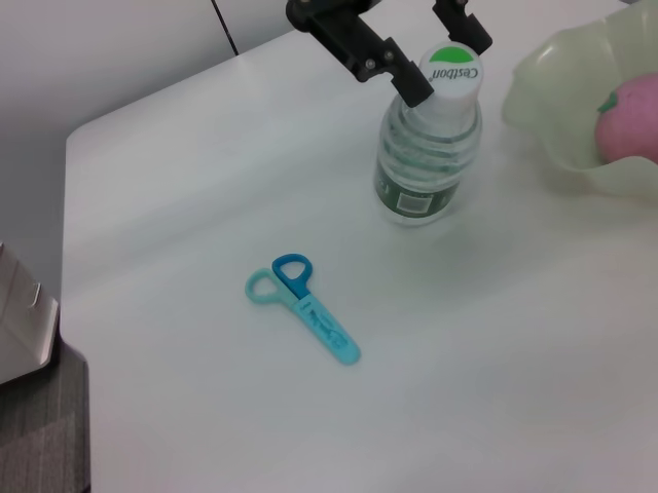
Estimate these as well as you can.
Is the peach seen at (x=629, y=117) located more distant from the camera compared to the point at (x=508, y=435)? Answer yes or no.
yes
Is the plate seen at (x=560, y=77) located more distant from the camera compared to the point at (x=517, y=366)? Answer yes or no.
yes
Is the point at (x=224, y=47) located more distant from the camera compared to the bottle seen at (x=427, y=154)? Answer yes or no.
yes
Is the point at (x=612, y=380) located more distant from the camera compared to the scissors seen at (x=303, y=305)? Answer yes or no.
no
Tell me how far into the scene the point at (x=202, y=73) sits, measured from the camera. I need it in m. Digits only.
0.802
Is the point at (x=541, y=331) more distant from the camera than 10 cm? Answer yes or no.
yes
